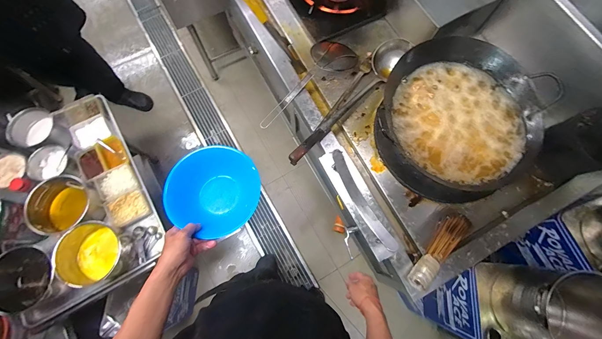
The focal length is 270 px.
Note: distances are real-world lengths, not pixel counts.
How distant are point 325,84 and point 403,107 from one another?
0.273m

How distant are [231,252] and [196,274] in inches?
8.15

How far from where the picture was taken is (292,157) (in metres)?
0.762

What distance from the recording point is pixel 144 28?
2.054 metres

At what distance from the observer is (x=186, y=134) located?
1720 mm

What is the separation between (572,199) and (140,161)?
1.847 metres

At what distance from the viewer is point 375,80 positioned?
89.8 cm

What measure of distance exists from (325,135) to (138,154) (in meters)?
1.225

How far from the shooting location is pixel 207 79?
1.820 metres

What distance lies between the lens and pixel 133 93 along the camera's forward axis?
1.681 meters

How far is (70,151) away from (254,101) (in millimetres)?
1024

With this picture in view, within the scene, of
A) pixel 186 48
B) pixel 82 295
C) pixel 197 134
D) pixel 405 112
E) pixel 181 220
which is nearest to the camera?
pixel 181 220

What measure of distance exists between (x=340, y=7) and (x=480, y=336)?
1184mm

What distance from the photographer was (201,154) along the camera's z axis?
0.670 meters

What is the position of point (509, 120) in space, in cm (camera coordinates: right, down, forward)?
(60.4, -14.2, 78.0)

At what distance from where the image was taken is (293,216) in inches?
62.07

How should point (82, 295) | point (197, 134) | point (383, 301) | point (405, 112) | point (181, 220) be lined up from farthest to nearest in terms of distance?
point (197, 134) > point (383, 301) > point (82, 295) > point (405, 112) > point (181, 220)

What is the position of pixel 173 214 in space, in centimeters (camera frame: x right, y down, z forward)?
(-29.5, 10.3, 62.5)

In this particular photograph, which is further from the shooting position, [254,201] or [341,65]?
[341,65]

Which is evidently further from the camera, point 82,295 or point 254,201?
point 82,295

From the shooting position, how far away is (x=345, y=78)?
3.007ft

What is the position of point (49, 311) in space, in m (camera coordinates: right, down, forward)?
(-0.783, 0.444, 0.841)

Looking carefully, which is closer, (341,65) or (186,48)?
(341,65)
